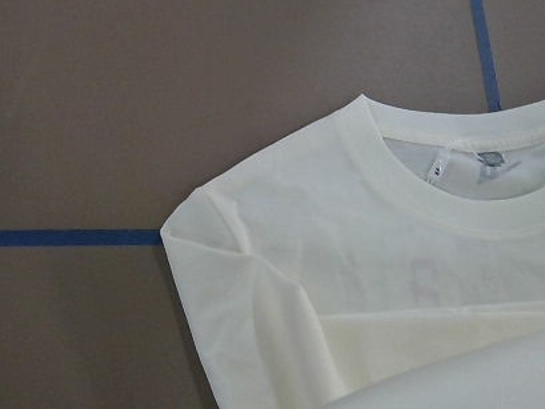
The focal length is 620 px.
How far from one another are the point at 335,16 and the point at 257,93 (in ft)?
0.277

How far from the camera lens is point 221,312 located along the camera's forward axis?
1.242 ft

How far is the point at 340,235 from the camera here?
393 mm

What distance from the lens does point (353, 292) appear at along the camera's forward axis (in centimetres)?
38.4

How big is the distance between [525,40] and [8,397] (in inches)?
16.67

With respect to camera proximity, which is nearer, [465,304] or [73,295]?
[73,295]

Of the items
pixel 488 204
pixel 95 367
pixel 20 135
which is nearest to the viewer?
pixel 95 367

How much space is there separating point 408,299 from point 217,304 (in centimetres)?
11.8

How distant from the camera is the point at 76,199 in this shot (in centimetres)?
38.6

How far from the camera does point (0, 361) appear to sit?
35.6 cm

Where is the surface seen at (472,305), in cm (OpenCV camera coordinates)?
(12.5, 6.3, 40.1)

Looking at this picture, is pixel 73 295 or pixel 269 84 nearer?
pixel 73 295

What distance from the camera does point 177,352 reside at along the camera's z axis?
1.222 feet

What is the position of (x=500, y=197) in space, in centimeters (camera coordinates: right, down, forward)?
(15.2, -0.5, 42.4)

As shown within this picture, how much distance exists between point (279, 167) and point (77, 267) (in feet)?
0.464

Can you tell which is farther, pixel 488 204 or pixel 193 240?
pixel 488 204

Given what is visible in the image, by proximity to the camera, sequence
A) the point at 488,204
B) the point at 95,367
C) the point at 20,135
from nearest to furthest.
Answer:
1. the point at 95,367
2. the point at 20,135
3. the point at 488,204

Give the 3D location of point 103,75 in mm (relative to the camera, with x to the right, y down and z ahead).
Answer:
(-114, -87, 408)

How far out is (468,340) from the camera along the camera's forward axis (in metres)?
0.395

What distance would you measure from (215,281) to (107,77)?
15.5 centimetres

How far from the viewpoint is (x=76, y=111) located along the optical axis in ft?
1.312

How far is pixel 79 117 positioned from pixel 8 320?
0.134m

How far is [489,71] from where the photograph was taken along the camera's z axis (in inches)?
17.78
